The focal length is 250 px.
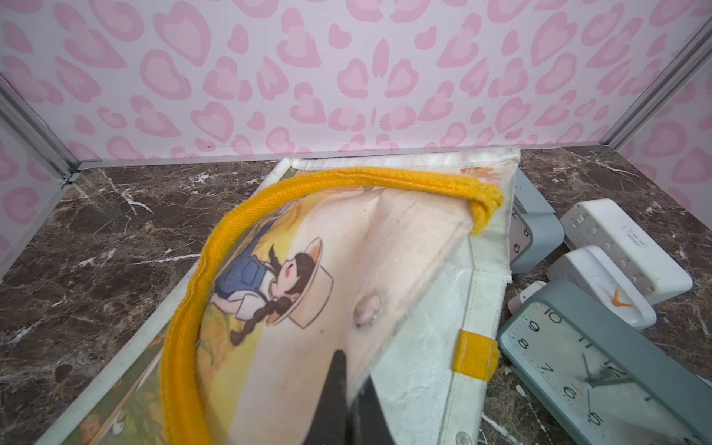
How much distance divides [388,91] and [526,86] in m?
0.282

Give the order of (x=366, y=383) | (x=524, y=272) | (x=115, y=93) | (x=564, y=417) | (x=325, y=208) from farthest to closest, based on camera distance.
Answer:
(x=115, y=93) → (x=524, y=272) → (x=564, y=417) → (x=325, y=208) → (x=366, y=383)

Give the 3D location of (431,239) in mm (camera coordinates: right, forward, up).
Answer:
(31, 92, -6)

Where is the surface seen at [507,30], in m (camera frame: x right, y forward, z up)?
(0.270, 0.420, 0.302)

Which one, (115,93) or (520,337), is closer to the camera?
(520,337)

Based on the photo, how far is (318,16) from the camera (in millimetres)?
373

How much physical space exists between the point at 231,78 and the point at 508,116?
21.95 inches

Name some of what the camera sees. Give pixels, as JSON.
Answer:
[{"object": "yellow handle", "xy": [184, 308]}]

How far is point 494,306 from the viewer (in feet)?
0.831

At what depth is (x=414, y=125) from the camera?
527mm

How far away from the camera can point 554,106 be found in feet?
1.756

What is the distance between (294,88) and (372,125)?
0.547 feet

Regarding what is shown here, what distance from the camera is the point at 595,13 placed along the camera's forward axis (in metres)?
0.417

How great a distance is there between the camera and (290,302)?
119 millimetres

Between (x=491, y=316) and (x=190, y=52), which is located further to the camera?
(x=190, y=52)

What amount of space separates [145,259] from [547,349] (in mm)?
502

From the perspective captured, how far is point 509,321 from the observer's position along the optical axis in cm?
27.7

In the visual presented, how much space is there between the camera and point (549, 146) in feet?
1.883
